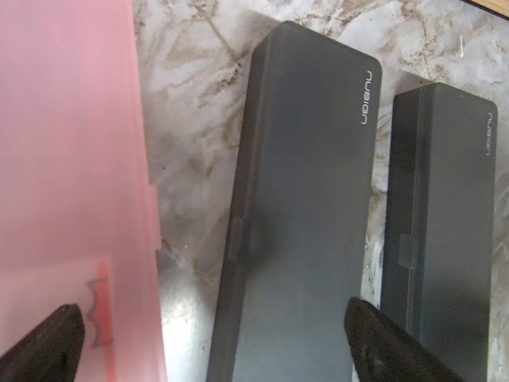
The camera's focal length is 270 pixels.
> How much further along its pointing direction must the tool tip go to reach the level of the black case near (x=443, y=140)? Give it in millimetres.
93 mm
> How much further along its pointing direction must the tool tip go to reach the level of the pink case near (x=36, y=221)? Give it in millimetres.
13 mm
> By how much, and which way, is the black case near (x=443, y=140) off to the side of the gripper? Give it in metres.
right: 0.14 m
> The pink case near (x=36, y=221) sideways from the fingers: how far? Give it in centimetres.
left: 6 cm
